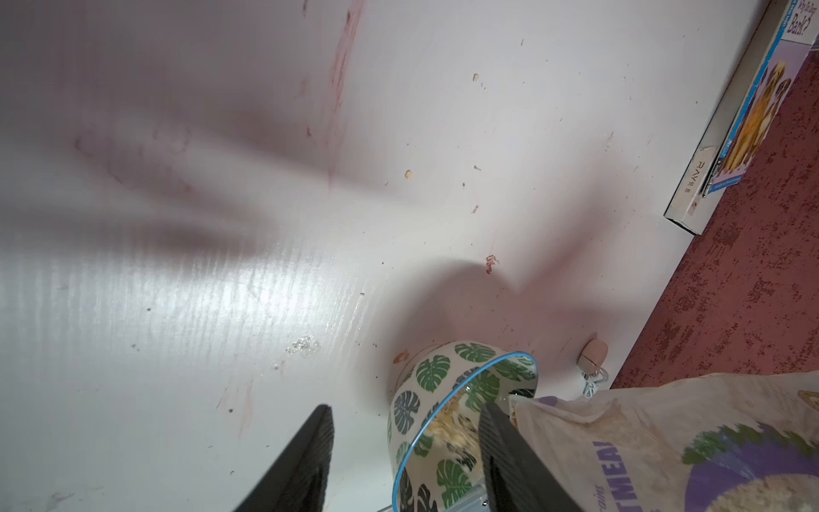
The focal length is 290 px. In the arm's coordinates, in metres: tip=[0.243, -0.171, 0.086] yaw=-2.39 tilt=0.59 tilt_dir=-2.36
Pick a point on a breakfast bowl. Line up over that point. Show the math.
Breakfast bowl: pixel (425, 389)
Spot straight below the gripper: (327, 302)
Offset right in the picture ≈ 0.036 m
Offset up in the picture ≈ -0.045 m
Picture right, in the arm's axes = (cos(yaw), sin(yaw)) = (cos(-2.39), sin(-2.39)) = (-0.731, -0.683)
Picture up, in the arm's axes = (-sin(yaw), cos(yaw)) = (0.683, -0.731)
Move = offset right × picture right + offset up × picture up = 0.036 × (-0.731, -0.683) + (-0.045) × (0.683, -0.731) = (-0.057, 0.008) m
Goal = tip + move = (0.243, -0.171) + (-0.057, 0.008) = (0.186, -0.163) m
Distance to move = √((-0.057)² + 0.008²) = 0.058 m
Lined up before the move (within 0.02 m)? 0.058 ≥ 0.02, so no
